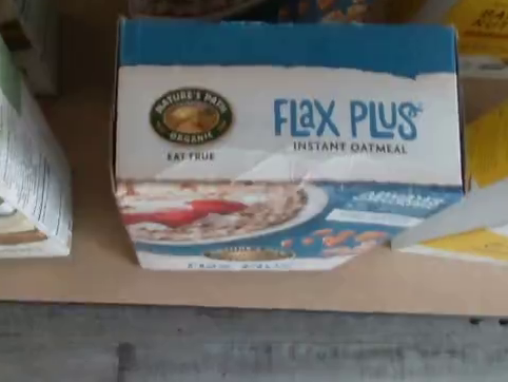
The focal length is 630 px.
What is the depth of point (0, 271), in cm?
41.9
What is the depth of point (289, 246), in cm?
31.7
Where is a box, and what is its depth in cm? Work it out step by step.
Pixel: (279, 147)
Opposite edges: (116, 143), (460, 151)
Size in pixels = √((460 - 116)² + (151 - 143)²) = 344 px
Actual size ≈ 12.0 cm
Distance = focal length × actual size / size in pixels = 630 × 12.0 / 344 = 22.0 cm
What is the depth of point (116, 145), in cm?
22.4
